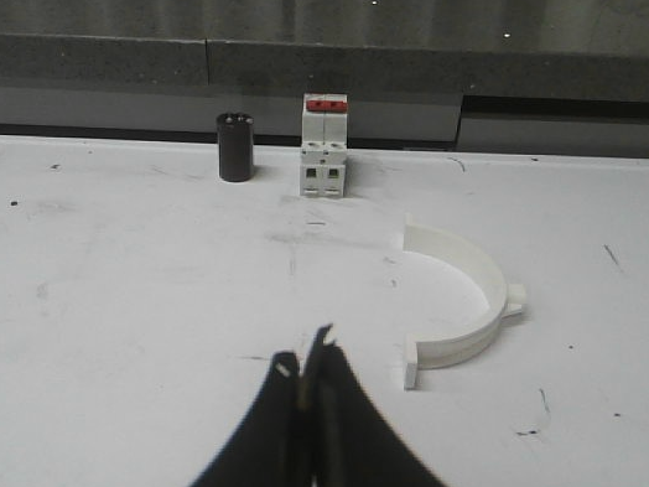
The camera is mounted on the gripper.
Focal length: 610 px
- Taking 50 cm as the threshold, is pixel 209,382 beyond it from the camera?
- No.
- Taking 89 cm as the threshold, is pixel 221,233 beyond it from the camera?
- No.
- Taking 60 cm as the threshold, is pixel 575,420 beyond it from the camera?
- No.
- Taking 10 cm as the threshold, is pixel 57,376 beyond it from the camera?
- Yes.
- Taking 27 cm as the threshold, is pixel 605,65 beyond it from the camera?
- Yes.
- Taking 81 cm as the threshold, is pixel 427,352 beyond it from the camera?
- No.
